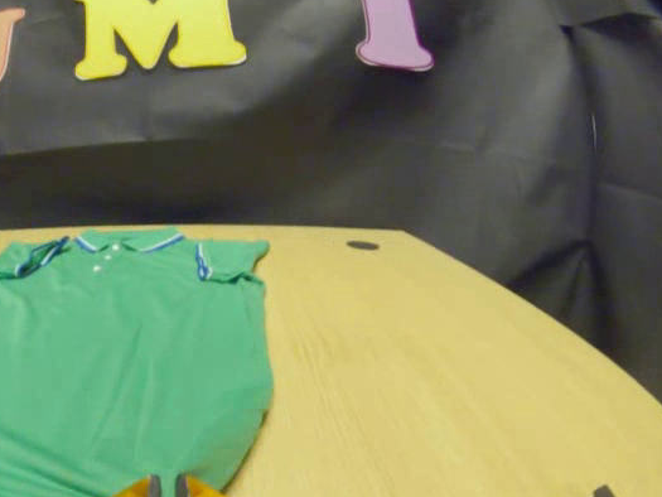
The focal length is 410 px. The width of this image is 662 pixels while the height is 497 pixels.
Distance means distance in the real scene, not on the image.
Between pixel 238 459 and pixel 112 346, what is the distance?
165mm

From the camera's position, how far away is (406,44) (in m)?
0.706

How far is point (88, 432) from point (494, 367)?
0.329 meters

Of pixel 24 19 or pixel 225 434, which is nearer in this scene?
pixel 225 434

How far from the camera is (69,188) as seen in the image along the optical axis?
2.245ft

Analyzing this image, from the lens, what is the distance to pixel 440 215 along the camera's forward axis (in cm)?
81.6

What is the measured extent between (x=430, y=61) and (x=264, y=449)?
2.646 ft

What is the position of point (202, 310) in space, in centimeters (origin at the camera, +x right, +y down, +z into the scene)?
(-12.1, 6.7, 36.2)

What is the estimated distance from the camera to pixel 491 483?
189mm

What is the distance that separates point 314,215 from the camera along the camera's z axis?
31.82 inches

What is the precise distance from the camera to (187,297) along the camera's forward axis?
1.285 ft

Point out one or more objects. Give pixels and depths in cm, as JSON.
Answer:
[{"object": "green polo shirt", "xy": [48, 375], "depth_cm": 22.0}, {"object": "wooden table", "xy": [436, 375], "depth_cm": 30.7}]

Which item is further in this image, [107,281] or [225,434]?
[107,281]

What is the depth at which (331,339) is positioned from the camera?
1.120 ft

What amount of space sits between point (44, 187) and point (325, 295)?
0.646 metres

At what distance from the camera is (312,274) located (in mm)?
512

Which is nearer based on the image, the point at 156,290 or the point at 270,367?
the point at 270,367

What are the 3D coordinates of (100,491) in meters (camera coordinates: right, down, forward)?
(-0.101, 0.133, 0.136)
